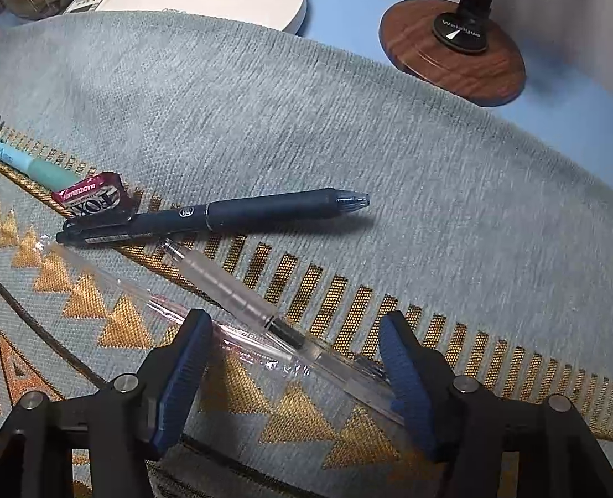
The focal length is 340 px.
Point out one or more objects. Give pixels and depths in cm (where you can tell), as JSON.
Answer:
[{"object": "clear pen", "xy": [266, 326]}, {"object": "wooden disc", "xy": [478, 73], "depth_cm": 14.8}, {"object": "dark navy pen", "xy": [222, 214], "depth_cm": 12.3}, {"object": "pink-wrapped eraser", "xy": [92, 195], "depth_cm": 12.0}]

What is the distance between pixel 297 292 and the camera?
127mm

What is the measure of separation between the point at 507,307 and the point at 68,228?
0.20m

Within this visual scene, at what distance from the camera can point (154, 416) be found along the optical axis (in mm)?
66

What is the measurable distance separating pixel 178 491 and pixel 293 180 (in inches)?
5.50

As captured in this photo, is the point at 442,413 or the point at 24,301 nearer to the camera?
the point at 442,413

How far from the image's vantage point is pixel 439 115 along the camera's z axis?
137mm

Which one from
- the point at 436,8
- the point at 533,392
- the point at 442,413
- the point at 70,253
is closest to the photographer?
the point at 442,413

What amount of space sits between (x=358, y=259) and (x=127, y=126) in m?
0.12

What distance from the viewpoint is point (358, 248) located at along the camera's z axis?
131mm

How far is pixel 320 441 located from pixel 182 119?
5.67 inches

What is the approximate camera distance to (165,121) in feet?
0.45

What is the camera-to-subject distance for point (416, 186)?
0.14 metres

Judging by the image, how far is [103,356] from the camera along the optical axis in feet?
0.41

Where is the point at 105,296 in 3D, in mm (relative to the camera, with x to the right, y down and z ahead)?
(-88, 22, 131)

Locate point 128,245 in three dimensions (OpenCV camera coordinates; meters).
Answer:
(-0.078, -0.001, 0.136)

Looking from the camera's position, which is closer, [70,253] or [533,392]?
[533,392]

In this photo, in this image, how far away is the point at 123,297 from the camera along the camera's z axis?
0.427ft
